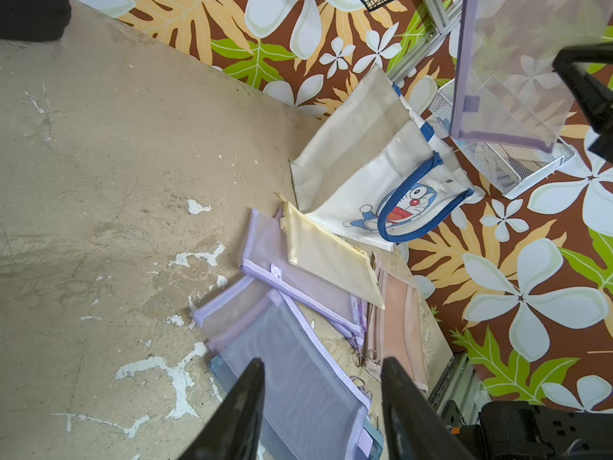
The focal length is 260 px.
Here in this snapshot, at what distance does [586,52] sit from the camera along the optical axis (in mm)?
207

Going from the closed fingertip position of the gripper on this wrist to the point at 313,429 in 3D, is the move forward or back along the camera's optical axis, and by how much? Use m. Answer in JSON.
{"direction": "forward", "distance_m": 0.189}

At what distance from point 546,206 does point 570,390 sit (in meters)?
0.38

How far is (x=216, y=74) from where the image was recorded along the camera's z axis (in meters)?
0.53

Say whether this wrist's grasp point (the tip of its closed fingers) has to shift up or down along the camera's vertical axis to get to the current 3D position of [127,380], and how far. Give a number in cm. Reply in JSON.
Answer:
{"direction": "down", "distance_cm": 6.3}

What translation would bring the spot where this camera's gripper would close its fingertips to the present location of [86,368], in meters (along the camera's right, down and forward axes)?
(-0.171, 0.048, 0.111)

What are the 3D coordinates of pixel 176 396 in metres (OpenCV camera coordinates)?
(-0.111, 0.135, 0.233)

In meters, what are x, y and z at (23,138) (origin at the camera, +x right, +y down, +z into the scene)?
(-0.259, -0.079, 0.255)

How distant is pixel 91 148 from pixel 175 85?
195mm

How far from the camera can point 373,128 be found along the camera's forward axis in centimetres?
40.8

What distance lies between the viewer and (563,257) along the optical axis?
0.52 metres

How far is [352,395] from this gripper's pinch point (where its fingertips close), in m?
0.29

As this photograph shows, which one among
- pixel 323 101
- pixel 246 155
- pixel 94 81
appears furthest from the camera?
pixel 323 101

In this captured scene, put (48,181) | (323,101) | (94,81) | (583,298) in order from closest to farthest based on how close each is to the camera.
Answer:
(48,181) → (94,81) → (583,298) → (323,101)

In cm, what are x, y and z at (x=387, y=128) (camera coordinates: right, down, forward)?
(12.4, -14.3, 37.7)

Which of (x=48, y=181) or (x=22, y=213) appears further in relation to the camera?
(x=48, y=181)

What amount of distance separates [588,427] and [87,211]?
0.62 metres

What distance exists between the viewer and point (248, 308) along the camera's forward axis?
1.023 ft

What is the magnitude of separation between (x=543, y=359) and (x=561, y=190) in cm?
35.6

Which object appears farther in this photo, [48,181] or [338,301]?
[338,301]

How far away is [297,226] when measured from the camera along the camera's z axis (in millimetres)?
406

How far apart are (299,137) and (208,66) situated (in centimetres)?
22.8

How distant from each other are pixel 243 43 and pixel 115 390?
57.4 centimetres

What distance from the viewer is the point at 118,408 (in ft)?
0.68

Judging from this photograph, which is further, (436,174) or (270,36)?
(270,36)

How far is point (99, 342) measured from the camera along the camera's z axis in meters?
0.22

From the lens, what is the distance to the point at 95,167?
0.28 m
